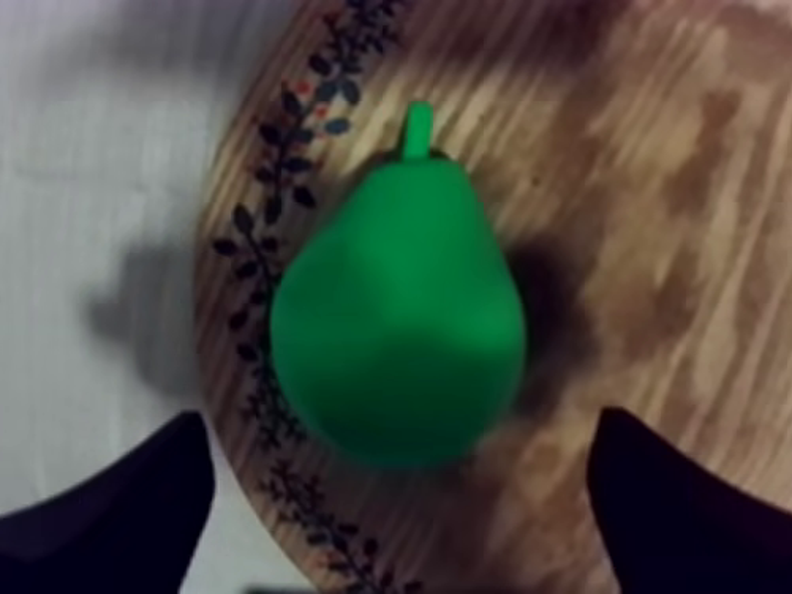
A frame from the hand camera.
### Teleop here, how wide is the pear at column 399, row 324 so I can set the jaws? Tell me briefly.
Something like 0.061 m.

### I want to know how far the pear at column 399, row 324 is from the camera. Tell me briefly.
Somewhere near 0.132 m.

